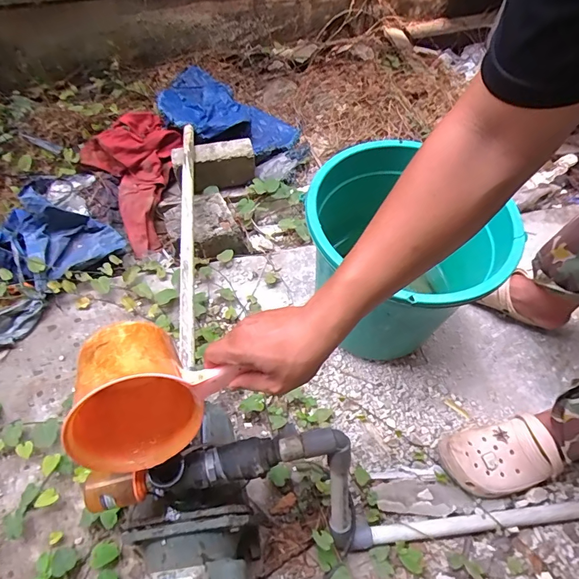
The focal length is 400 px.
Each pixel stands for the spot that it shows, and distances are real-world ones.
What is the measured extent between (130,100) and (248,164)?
0.445 metres

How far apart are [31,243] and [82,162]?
28.2 cm

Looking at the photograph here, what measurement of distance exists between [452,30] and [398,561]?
1.605 metres

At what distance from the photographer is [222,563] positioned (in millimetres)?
515

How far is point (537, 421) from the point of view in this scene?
689mm

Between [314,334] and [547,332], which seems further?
[547,332]

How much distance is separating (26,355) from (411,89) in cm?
124.8

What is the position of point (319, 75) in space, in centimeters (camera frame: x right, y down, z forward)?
(9.5, -67.9, 125.7)

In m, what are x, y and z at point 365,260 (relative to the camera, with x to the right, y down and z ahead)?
(0.072, -0.028, 0.376)

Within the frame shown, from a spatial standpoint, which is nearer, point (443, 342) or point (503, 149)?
point (503, 149)

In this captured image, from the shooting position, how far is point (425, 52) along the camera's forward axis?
4.447ft

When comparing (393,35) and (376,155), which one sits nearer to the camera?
(376,155)

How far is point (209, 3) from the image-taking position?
120.6cm

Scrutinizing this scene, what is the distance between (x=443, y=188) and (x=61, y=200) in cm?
102.9

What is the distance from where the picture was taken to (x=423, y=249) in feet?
1.177

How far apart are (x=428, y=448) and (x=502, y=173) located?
572 mm

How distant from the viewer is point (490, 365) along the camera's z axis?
85.3 cm

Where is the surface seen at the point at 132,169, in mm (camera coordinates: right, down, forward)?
(-422, -322, 1063)

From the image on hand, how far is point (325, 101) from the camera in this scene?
1.222 metres

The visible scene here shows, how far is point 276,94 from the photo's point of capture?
1.254m

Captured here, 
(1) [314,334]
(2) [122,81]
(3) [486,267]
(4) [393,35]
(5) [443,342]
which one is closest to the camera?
(1) [314,334]

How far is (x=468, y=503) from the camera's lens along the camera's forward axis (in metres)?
0.682

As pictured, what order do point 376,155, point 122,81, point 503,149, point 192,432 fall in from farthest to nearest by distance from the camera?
point 122,81 > point 376,155 > point 192,432 > point 503,149
